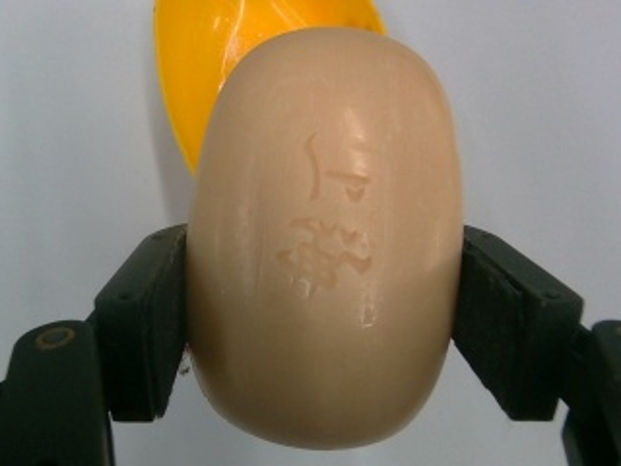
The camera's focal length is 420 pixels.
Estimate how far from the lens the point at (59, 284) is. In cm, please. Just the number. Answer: 17.0
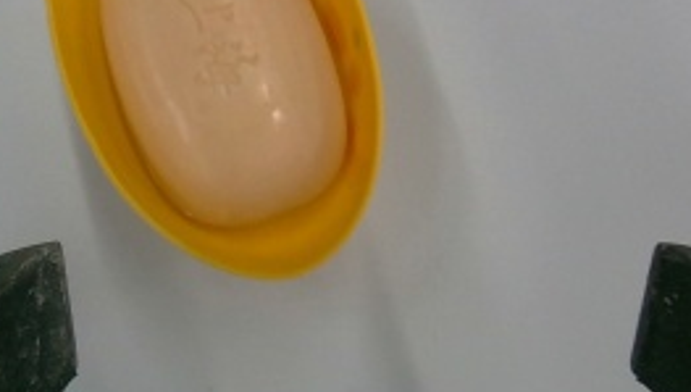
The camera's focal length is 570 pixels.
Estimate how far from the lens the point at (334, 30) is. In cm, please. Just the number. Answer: 15.3
